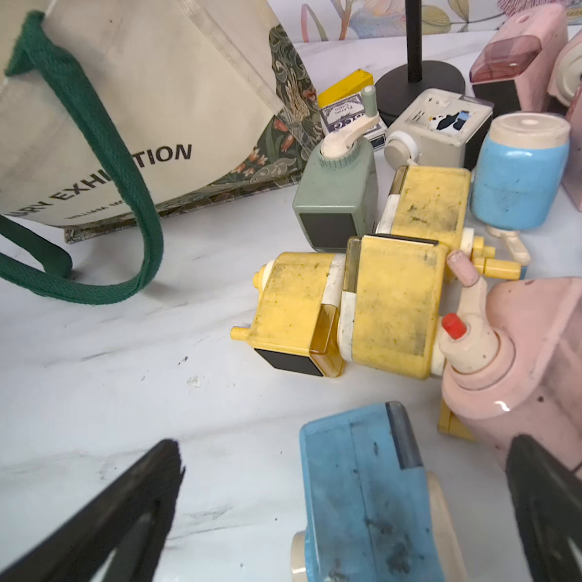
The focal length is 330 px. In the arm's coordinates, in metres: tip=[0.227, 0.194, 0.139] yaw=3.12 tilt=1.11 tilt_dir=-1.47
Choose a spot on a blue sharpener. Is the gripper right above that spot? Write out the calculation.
Blue sharpener: pixel (363, 494)
Going straight down, the gripper lands at: (376, 489)
Gap right in the picture: about -0.006 m
Gap up in the picture: about -0.002 m
Picture right, in the arm's axes = (cos(yaw), sin(yaw)) = (cos(3.12), sin(3.12)) = (-1.000, 0.022)
Picture up, in the arm's axes = (-sin(yaw), cos(yaw)) = (-0.022, -1.000)
Move = gap right * picture right + gap up * picture up = -0.006 * (-1.000, 0.022) + (-0.002) * (-0.022, -1.000) = (0.006, 0.002) m
Goal = tip + move = (0.227, 0.194) + (0.006, 0.002) = (0.233, 0.196) m
Length of the move = sqrt(0.006^2 + 0.002^2) = 0.006 m
Lined up (within 0.02 m)? 0.006 < 0.02, so yes
